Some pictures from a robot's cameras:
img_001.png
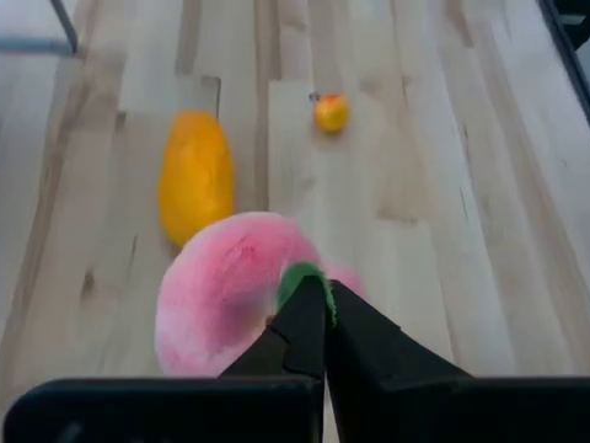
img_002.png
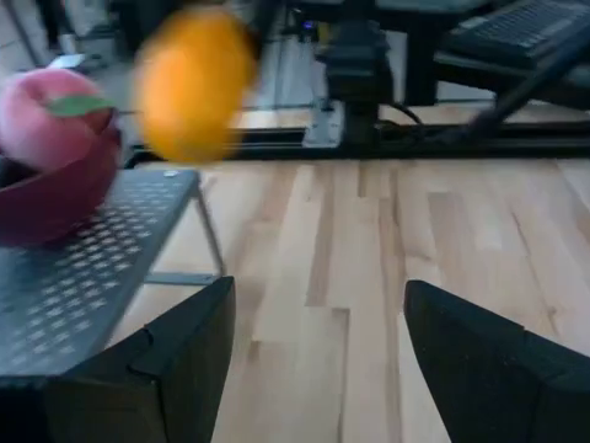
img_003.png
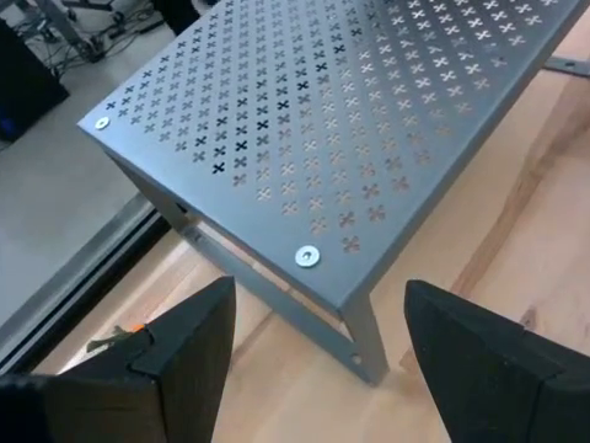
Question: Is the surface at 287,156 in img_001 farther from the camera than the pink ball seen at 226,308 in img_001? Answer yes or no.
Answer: Yes.

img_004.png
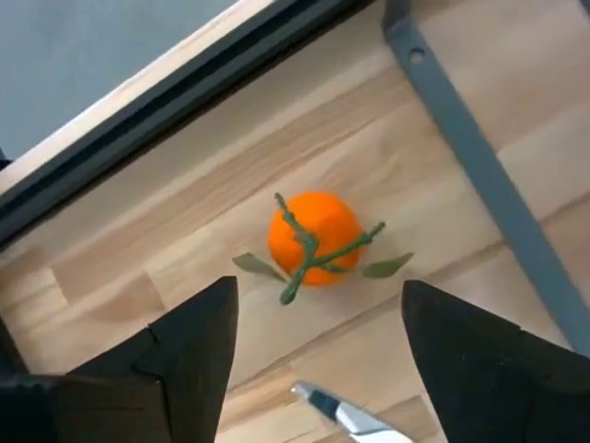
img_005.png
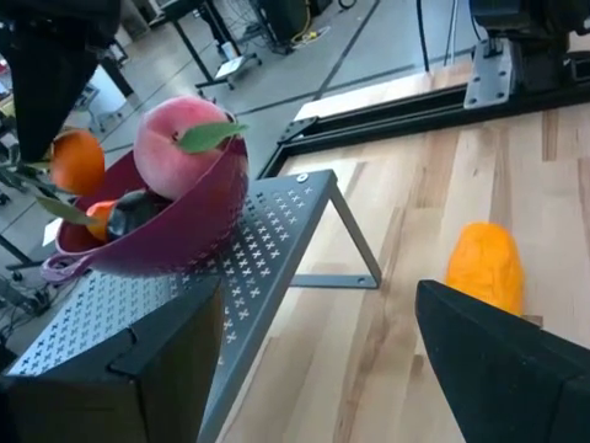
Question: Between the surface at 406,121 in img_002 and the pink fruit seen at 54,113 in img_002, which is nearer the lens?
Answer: The pink fruit seen at 54,113 in img_002.

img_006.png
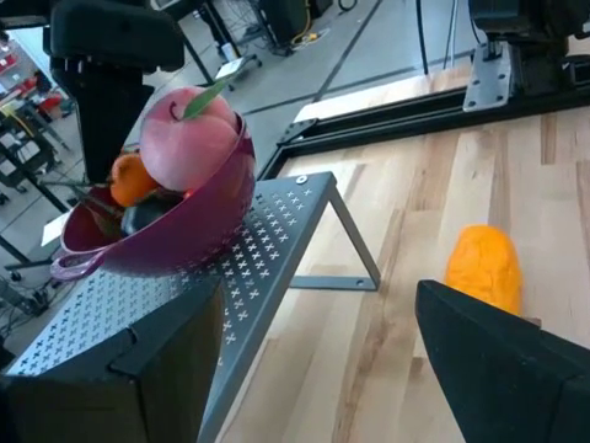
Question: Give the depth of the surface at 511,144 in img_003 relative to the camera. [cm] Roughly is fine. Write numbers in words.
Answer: Thirty-two centimetres.

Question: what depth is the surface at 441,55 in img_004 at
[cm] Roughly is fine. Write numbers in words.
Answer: Twenty centimetres.

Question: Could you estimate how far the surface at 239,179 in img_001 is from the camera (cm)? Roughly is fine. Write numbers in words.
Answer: Thirty-two centimetres.

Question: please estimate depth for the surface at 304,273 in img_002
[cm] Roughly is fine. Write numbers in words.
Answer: Forty-two centimetres.

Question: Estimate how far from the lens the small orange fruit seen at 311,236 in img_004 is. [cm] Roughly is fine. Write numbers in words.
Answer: Seventeen centimetres.

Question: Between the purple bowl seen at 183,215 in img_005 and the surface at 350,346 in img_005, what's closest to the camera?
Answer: The purple bowl seen at 183,215 in img_005.

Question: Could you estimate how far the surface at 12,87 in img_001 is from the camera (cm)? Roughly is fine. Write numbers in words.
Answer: Thirty-three centimetres.

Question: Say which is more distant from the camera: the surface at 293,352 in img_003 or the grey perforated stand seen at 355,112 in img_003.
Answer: The surface at 293,352 in img_003.

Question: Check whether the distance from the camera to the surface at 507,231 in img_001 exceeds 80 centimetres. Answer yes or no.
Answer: No.

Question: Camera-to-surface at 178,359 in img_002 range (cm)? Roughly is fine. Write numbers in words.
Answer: Seven centimetres.

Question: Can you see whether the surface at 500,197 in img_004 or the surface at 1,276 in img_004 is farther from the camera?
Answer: The surface at 1,276 in img_004.

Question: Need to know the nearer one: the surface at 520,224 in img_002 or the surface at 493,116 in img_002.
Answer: The surface at 520,224 in img_002.

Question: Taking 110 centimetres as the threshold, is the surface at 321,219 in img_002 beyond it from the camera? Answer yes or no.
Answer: No.

